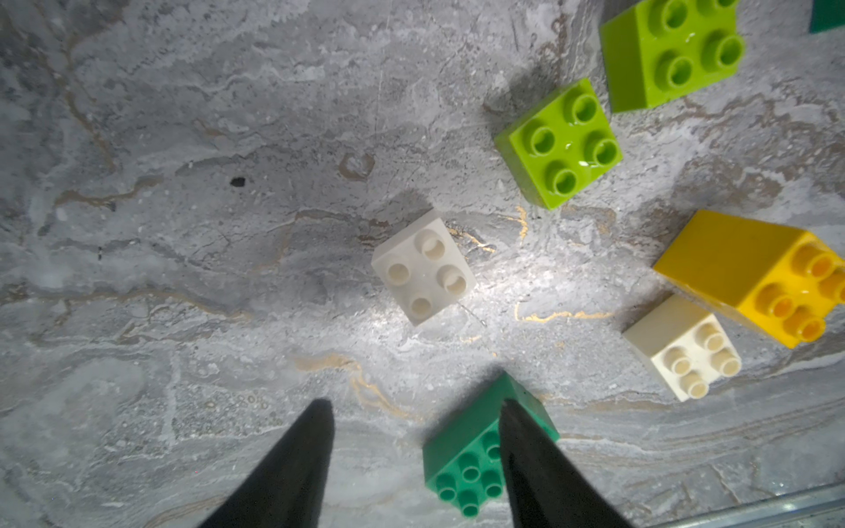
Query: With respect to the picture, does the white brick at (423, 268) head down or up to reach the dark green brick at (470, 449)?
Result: Down
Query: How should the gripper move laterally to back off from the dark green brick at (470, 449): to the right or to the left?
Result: Left
